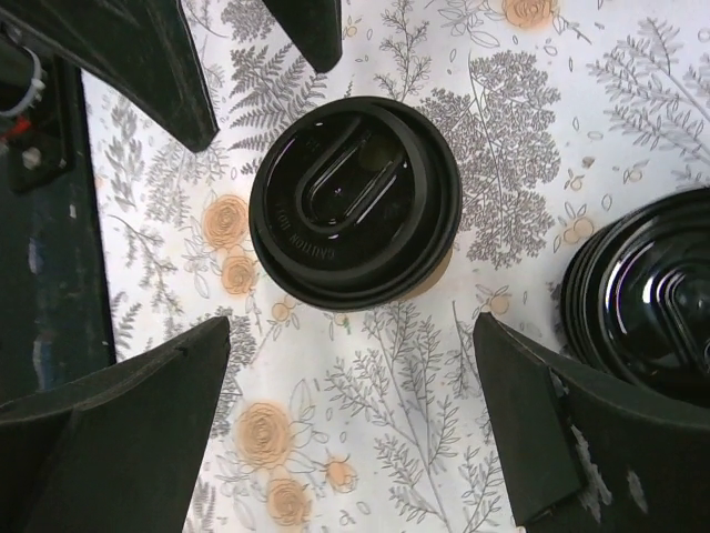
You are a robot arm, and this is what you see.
Tell me the distance from the viewpoint to the spot at (101, 313). [cm]
33.9
What distance separates the spot at (43, 419) from the camera in cm?
6.4
Between the spot at (427, 274) and the spot at (338, 383), which is further from where the shot was taken?
spot at (338, 383)
Measure how far the spot at (328, 375) and the spot at (427, 274) are from each other. [cm]
12.6
Estimate depth: the spot at (328, 375). [cm]
26.5
please estimate depth for the spot at (303, 131)
[cm]
17.8
I want to know how far the spot at (101, 313) is from the spot at (43, 419). [cm]
31.5
